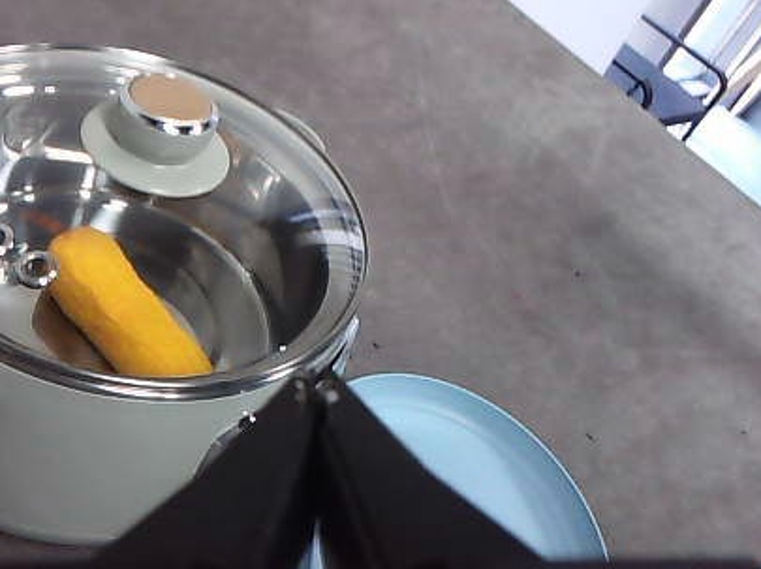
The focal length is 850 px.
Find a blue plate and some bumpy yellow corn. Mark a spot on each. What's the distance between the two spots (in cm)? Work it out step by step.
Blue plate: pixel (470, 444), depth ≈ 54.7 cm
Bumpy yellow corn: pixel (98, 288), depth ≈ 43.6 cm
Offset in the image plane ≈ 23.6 cm
Depth offset = 54.7 − 43.6 = 11.1 cm
Distance = √(offset in the image plane² + depth offset²) = √(23.6² + 11.1²) = 26.1 cm
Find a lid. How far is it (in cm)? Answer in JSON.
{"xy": [27, 143], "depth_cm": 47.1}
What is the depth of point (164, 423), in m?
0.340
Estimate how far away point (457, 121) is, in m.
0.876
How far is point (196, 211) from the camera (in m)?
0.520
